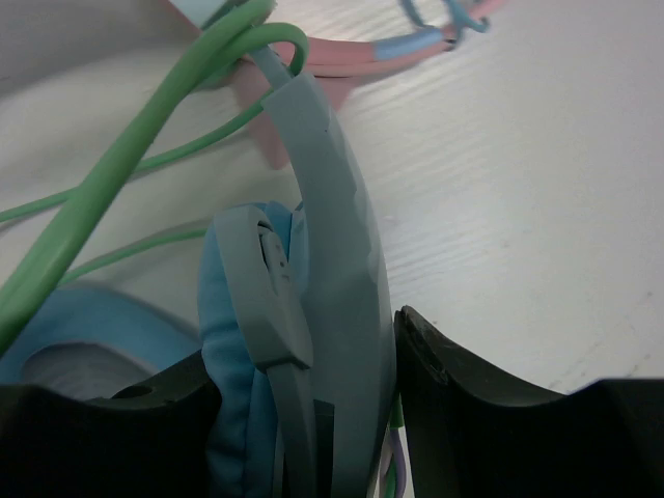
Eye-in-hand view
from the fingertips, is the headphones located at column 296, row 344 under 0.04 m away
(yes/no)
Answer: no
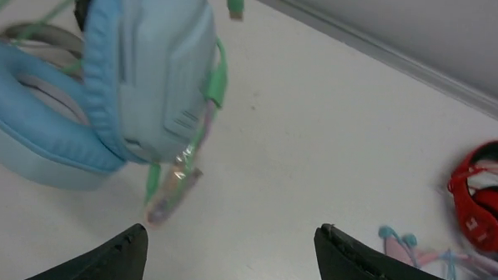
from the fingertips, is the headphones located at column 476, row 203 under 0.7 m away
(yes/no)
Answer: yes
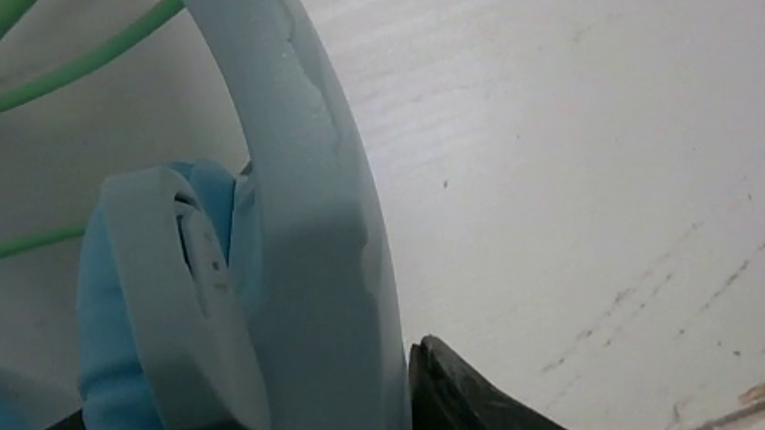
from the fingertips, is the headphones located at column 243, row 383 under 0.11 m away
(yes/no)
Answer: yes
